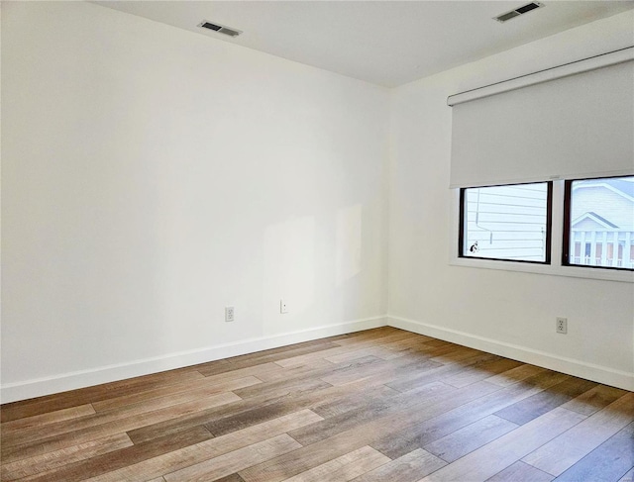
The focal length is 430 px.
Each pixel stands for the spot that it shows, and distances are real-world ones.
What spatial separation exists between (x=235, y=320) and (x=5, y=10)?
256 centimetres

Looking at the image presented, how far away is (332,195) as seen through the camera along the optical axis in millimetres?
4180

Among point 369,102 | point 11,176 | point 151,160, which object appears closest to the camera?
point 11,176

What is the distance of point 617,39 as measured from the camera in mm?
2918

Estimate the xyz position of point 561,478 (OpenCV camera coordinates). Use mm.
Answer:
(1084, 1056, 1912)

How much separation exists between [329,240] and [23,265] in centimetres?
246

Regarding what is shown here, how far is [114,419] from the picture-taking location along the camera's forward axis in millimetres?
2426

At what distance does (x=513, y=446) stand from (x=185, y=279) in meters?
2.40

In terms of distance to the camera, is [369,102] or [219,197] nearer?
[219,197]

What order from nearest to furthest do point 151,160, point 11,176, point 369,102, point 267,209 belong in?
point 11,176 → point 151,160 → point 267,209 → point 369,102

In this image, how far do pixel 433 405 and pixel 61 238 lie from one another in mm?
2586

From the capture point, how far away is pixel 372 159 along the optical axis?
14.7ft

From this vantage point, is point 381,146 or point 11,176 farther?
point 381,146

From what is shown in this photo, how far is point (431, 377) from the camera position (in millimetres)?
3129

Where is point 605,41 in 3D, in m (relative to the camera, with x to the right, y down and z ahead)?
(1.99, -1.38, 2.97)

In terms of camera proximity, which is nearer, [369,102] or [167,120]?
[167,120]

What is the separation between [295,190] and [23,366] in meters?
2.39

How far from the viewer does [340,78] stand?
13.7 feet

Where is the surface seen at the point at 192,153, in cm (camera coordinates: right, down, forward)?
(-95, -67, 329)

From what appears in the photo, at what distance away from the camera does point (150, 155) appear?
3.11 meters

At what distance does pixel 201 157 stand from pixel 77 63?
993 millimetres

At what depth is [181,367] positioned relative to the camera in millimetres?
3273

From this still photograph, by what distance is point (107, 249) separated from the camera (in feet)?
9.69
